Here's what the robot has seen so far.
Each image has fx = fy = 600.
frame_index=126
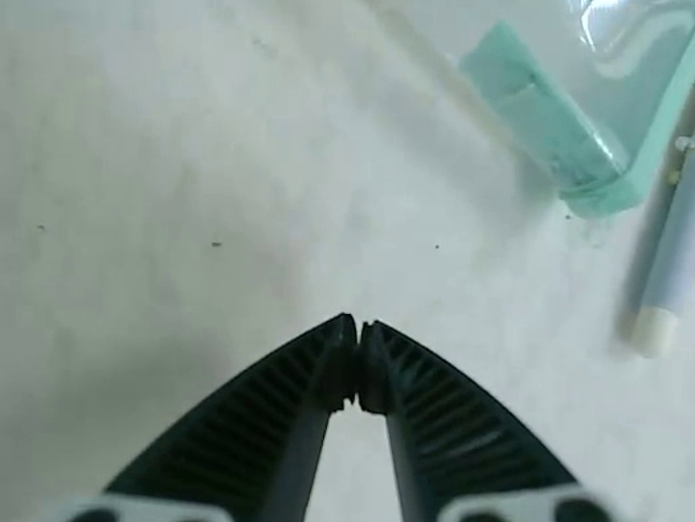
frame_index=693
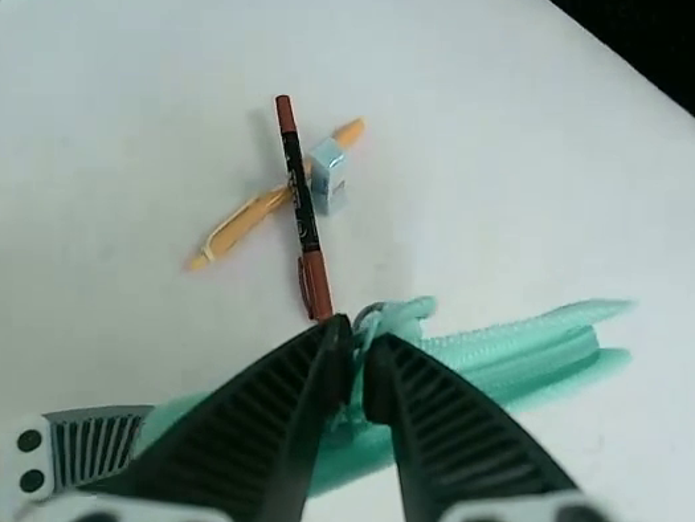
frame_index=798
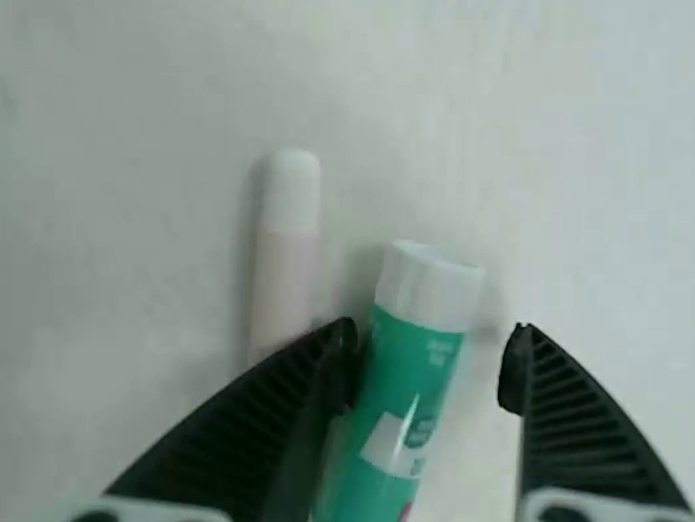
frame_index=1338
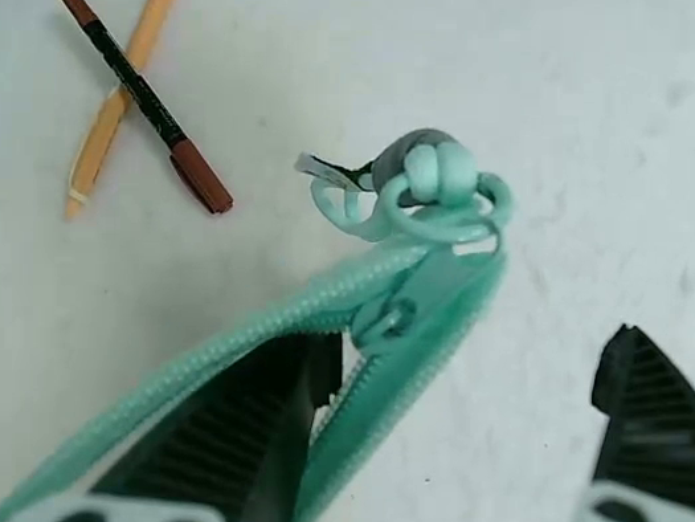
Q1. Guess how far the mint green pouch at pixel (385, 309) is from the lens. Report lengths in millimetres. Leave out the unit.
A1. 122

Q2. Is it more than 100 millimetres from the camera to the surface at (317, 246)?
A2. yes

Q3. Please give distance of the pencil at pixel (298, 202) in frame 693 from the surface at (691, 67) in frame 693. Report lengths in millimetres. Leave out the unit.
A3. 276

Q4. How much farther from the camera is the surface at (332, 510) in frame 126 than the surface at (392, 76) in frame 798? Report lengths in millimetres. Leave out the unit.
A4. 21

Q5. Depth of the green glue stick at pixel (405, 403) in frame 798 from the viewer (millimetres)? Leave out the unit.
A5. 132

